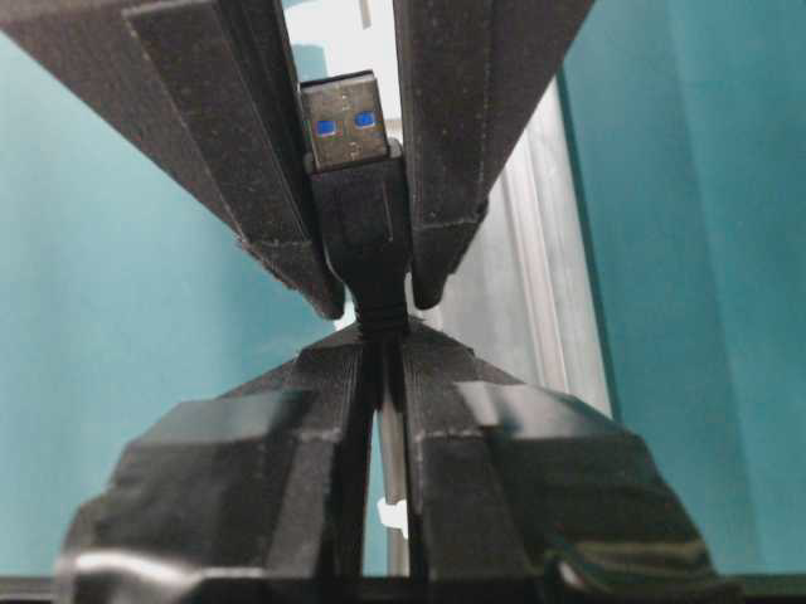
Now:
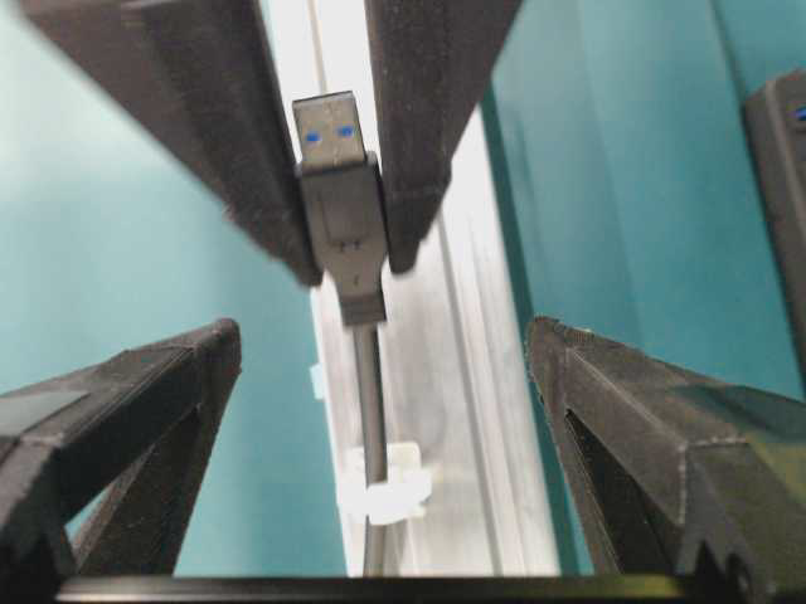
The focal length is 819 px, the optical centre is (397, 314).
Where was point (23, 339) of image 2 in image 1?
out of view
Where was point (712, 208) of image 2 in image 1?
out of view
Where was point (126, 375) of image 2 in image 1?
on the gripper
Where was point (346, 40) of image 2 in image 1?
out of view
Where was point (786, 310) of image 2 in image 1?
out of view
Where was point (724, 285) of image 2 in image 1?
out of view
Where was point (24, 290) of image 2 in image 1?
out of view
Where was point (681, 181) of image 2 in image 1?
out of view
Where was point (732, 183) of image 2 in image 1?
out of view
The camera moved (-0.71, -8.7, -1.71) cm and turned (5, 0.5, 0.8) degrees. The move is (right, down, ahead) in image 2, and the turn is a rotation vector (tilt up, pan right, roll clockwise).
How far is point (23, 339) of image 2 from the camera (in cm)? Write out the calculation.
In image 1: out of view, so can't triangulate
Depth by eye ~ 26.4 cm
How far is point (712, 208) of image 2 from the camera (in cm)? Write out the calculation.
In image 1: out of view, so can't triangulate
Depth by eye ~ 27.5 cm
